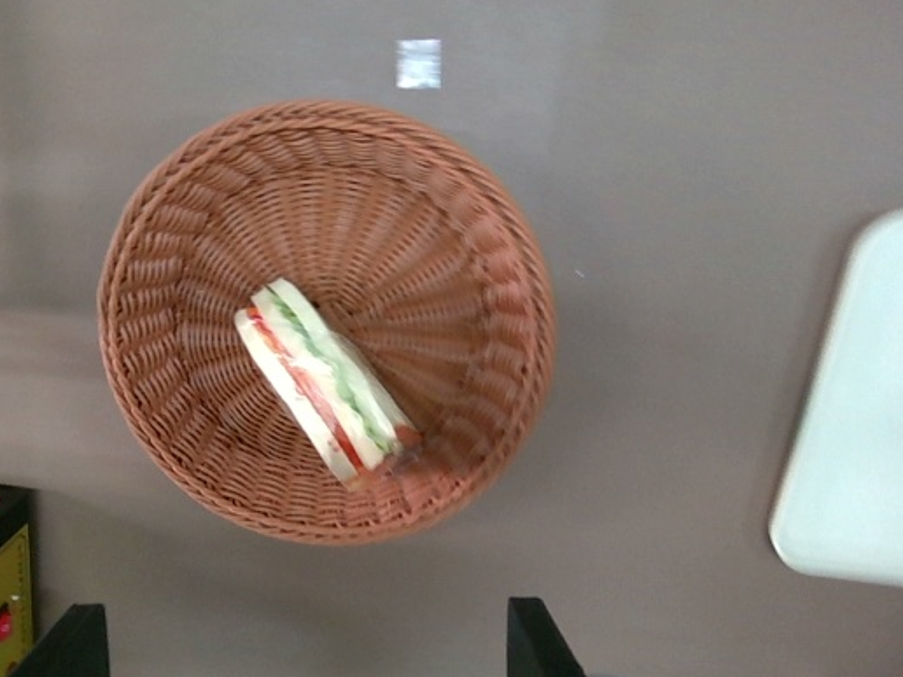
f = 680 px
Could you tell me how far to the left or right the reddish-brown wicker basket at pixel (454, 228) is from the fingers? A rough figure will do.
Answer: Looks like 81 mm to the right.
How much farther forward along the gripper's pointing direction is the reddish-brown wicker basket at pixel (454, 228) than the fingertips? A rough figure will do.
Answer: 309 mm in the pointing direction.
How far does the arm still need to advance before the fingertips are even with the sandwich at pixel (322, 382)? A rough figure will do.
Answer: 251 mm along the approach axis.
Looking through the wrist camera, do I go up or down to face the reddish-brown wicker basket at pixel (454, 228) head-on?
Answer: Up in the wrist-cam view.
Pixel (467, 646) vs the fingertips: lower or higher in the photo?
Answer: In the photo, pixel (467, 646) appears lower than the fingertips.
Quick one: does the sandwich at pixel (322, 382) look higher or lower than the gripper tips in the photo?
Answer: In the photo, the sandwich at pixel (322, 382) appears higher than the gripper tips.
